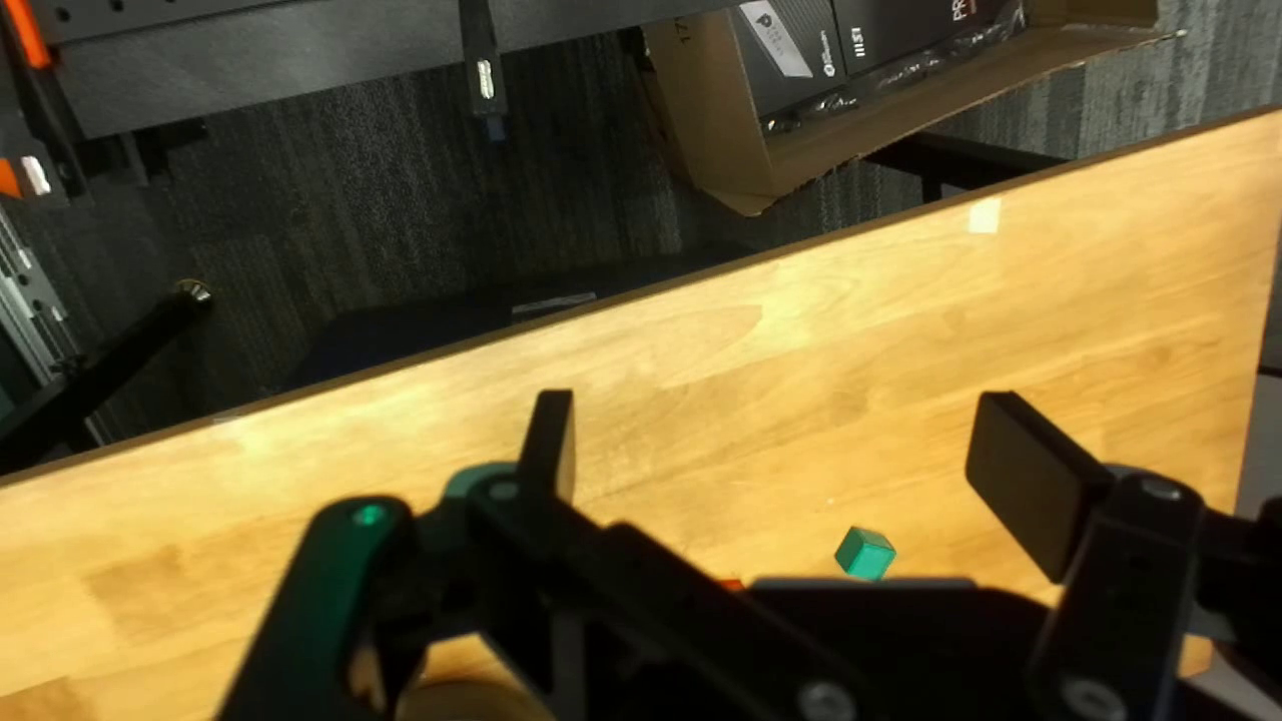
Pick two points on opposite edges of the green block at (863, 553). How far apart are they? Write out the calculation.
Physical size ≈ 4.8 cm
Endpoints: (841, 540), (888, 569)
Apparent size = √((888 - 841)² + (569 - 540)²) = 55 px
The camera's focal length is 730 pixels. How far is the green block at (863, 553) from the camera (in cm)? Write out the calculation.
Distance from the camera = focal length · physical size / apparent size = 730 · 4.8 / 55 = 63.7 cm
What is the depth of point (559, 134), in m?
1.157
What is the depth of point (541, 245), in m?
1.219
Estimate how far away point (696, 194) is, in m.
1.233
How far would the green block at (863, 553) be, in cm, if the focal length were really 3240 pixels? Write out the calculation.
Distance from the camera = focal length · physical size / apparent size = 3240 · 4.8 / 55 = 282.8 cm
